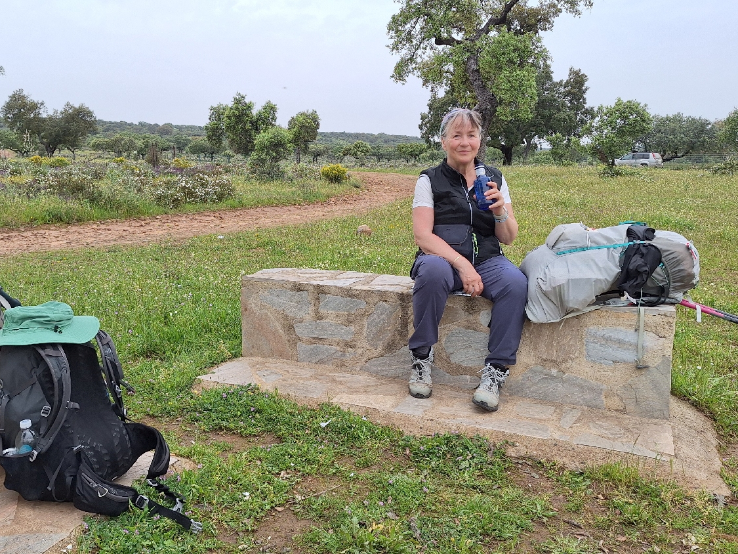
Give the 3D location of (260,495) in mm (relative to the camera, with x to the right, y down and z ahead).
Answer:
(-443, 891, 2407)

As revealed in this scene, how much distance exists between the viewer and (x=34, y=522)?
203 centimetres

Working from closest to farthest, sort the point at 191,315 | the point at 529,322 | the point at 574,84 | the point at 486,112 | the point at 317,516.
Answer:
1. the point at 317,516
2. the point at 529,322
3. the point at 191,315
4. the point at 486,112
5. the point at 574,84

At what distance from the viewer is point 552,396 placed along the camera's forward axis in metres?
3.23

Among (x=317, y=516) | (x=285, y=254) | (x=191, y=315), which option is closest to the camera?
(x=317, y=516)

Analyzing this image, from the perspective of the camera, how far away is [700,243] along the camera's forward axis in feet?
26.8

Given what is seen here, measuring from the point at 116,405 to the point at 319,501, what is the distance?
3.02ft

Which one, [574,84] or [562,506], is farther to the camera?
[574,84]

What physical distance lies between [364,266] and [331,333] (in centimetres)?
260

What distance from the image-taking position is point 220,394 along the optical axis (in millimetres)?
3276

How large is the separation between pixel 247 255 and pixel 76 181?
5.94m

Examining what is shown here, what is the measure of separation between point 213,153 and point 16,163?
30357mm

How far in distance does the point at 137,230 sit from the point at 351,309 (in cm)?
693

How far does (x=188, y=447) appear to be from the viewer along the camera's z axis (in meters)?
2.74

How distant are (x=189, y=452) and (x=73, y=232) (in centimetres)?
741

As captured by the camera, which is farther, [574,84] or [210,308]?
[574,84]

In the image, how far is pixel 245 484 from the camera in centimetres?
246

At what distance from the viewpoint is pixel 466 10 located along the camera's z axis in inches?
750

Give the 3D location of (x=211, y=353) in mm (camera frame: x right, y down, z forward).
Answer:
(-1050, 509, 3899)

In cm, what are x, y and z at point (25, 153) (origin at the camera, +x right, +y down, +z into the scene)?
(-1916, -690, 3180)

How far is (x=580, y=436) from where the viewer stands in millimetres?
2836

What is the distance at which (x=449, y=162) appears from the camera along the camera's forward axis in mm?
3301

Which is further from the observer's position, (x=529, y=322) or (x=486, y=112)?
(x=486, y=112)
